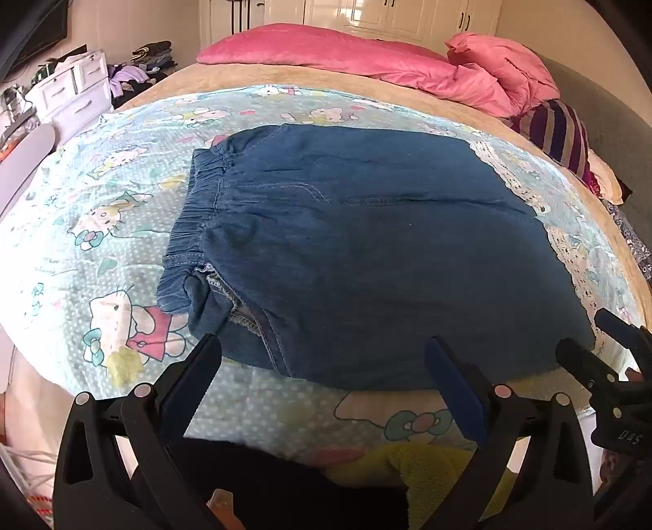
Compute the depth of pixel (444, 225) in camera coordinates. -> 230 mm
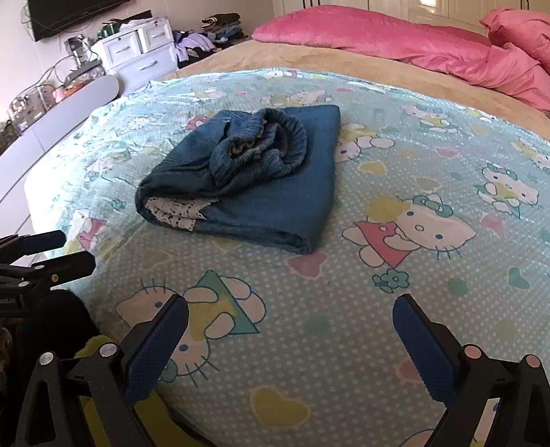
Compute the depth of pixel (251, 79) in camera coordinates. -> 568 mm
